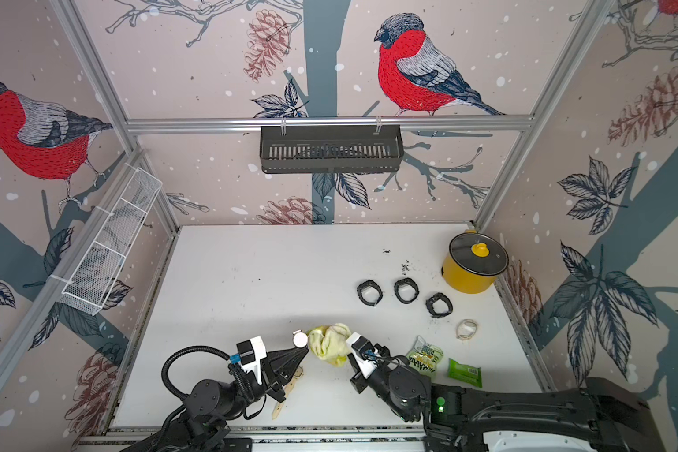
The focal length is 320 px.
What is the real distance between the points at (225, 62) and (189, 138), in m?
0.261
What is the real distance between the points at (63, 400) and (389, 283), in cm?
92.1
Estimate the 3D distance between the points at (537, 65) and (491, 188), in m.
0.398
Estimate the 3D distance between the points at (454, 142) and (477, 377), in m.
0.704
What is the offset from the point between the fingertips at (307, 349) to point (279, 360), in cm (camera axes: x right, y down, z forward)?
-5.5, 1.4, -2.5
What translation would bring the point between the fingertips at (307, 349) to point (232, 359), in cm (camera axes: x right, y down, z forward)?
-13.1, -0.8, -8.3
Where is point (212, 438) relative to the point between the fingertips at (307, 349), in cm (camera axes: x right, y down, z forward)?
-17.6, 15.0, -5.3
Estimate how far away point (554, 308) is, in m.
0.875
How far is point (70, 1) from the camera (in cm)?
71.9
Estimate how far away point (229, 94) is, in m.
0.909
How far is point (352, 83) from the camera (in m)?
0.899
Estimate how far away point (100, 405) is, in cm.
85.0
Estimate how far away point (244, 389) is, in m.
0.612
